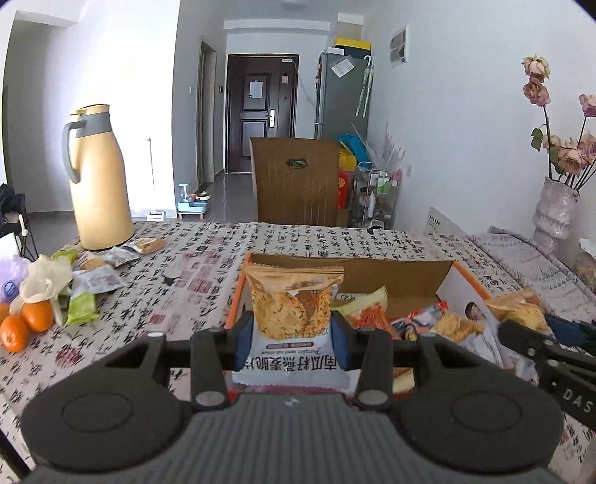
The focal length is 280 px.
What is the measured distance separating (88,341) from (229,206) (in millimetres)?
2828

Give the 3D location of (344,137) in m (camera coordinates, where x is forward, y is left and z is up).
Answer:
(2.607, -0.514, 1.123)

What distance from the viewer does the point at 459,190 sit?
120.8cm

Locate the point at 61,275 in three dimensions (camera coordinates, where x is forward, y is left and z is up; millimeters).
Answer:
(322, 362, -41)

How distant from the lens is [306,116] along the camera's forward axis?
423.4cm

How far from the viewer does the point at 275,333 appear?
0.416 ft

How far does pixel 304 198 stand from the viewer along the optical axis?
118.7cm

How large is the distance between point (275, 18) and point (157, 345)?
472.5 centimetres

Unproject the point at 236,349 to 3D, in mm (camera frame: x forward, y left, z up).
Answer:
(96, 21, -37)

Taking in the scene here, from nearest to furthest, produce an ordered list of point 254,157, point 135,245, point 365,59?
1. point 135,245
2. point 254,157
3. point 365,59

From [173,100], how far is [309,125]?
2596mm

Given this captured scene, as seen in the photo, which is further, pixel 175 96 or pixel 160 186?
pixel 160 186

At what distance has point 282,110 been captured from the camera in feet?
13.856

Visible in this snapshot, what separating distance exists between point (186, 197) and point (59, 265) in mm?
2569

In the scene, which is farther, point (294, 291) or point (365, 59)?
point (365, 59)

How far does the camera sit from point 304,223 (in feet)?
4.034

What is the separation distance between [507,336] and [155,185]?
293.7cm

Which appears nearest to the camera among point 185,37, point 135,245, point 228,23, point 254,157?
point 135,245

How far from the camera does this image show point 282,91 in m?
4.080

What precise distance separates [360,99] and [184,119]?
1.905 meters

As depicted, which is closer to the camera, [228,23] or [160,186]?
[160,186]

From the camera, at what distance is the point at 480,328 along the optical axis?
0.836 feet

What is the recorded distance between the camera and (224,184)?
3.898 metres
